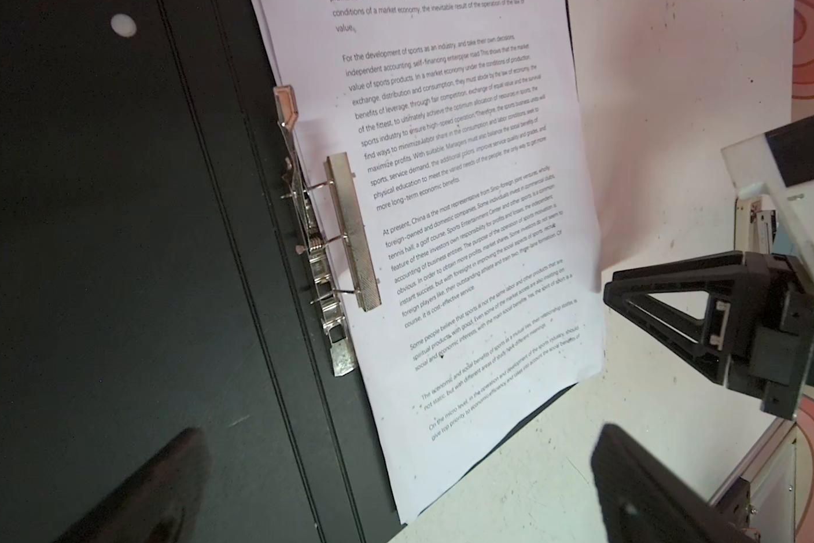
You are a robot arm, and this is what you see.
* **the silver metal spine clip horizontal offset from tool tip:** 2 cm to the left
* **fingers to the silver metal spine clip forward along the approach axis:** 10 cm
